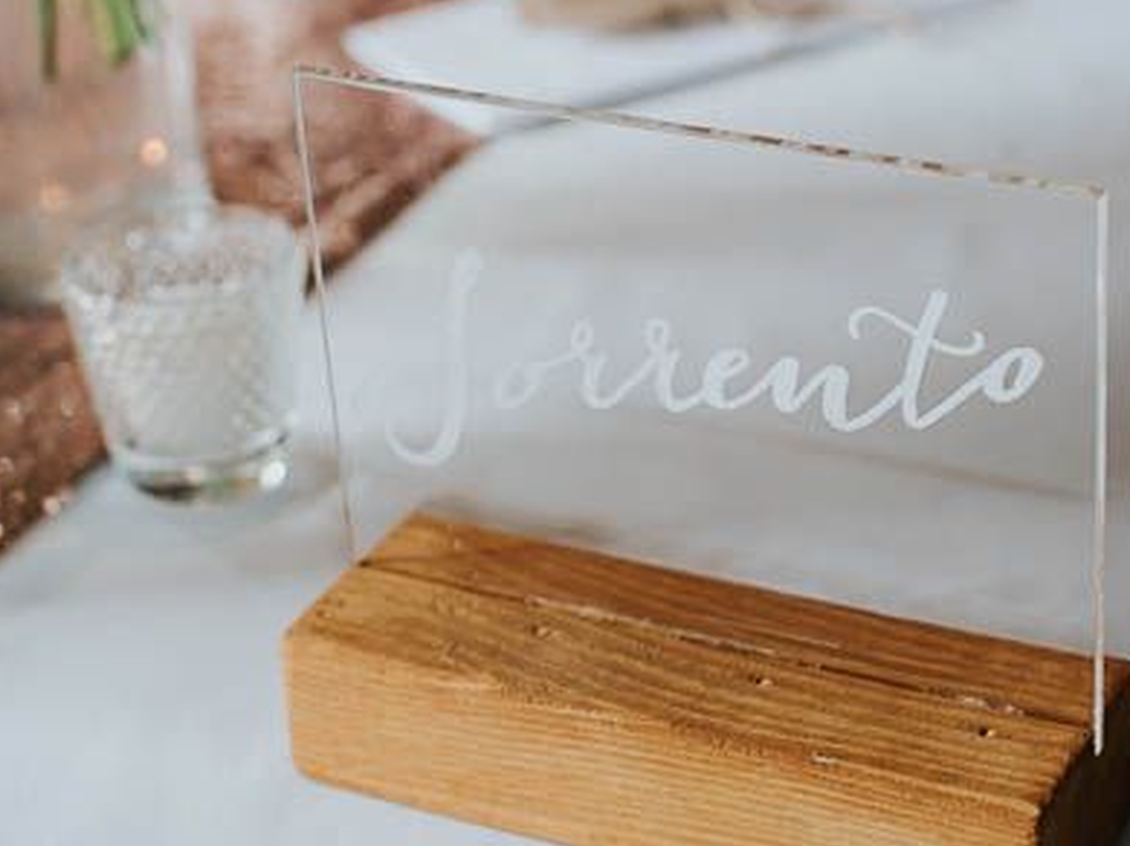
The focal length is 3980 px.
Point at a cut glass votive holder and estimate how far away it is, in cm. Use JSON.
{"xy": [192, 349], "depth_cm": 81.7}
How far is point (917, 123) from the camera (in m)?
0.991
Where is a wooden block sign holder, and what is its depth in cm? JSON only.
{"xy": [720, 731], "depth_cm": 69.8}
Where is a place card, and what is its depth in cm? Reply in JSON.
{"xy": [731, 499], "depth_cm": 73.1}
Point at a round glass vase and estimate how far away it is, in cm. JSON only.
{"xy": [30, 36], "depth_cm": 92.5}
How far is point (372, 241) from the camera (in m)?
0.949
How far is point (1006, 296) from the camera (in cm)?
69.0
